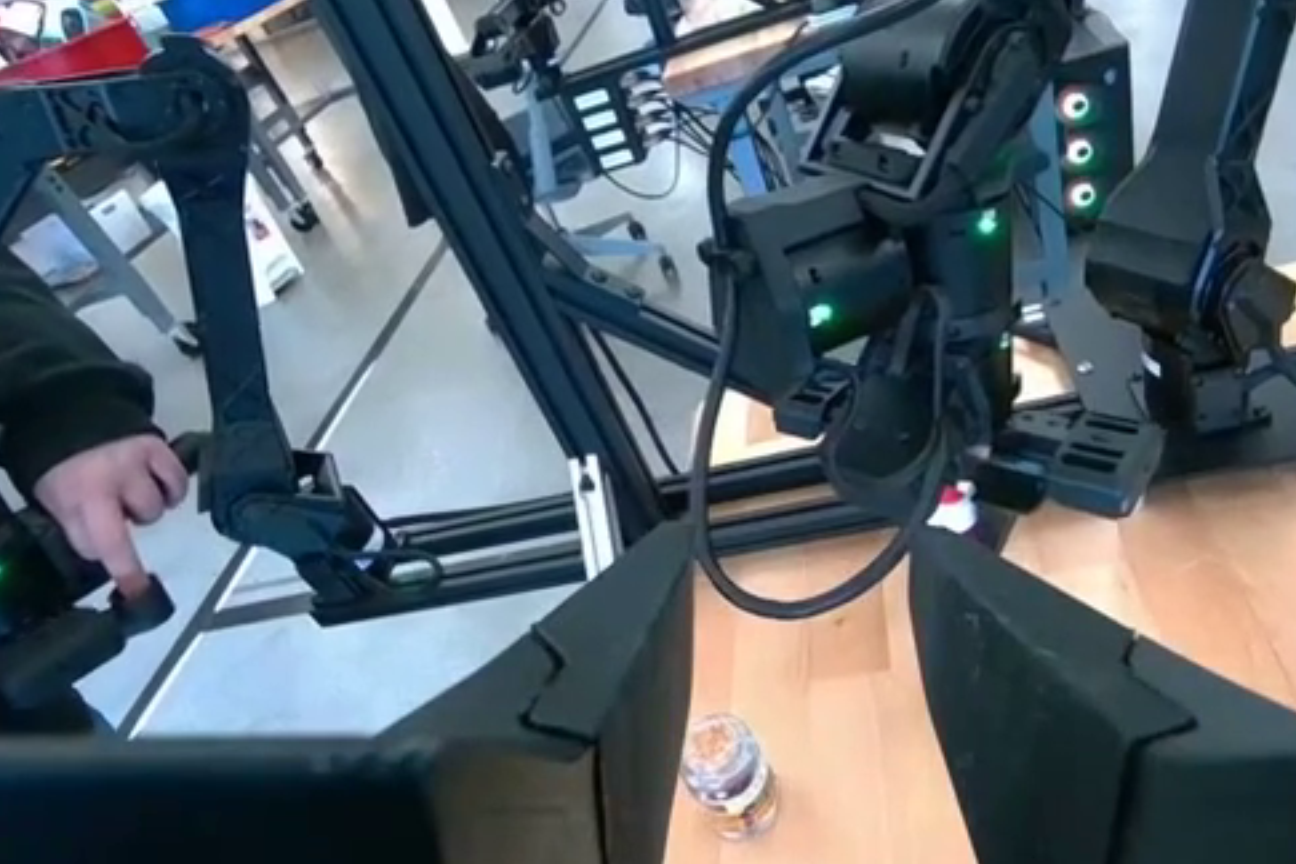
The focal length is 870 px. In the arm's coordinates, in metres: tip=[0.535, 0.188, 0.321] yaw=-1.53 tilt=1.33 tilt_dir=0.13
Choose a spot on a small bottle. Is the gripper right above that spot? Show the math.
Small bottle: pixel (724, 766)
Spot straight below the gripper: below the picture
Gap right in the picture ≈ -0.112 m
Gap up in the picture ≈ 0.161 m
Picture right, in the arm's axes = (cos(yaw), sin(yaw)) = (cos(-1.53), sin(-1.53)) = (0.041, -0.999)
Picture up, in the arm's axes = (-sin(yaw), cos(yaw)) = (0.999, 0.041)
Move = gap right * picture right + gap up * picture up = -0.112 * (0.041, -0.999) + 0.161 * (0.999, 0.041) = (0.156, 0.118) m
New position = tip + move = (0.535, 0.188) + (0.156, 0.118) = (0.691, 0.306) m
Distance to move = sqrt(0.156^2 + 0.118^2) = 0.196 m
Lined up (within 0.02 m)? 0.196 >= 0.02, so no
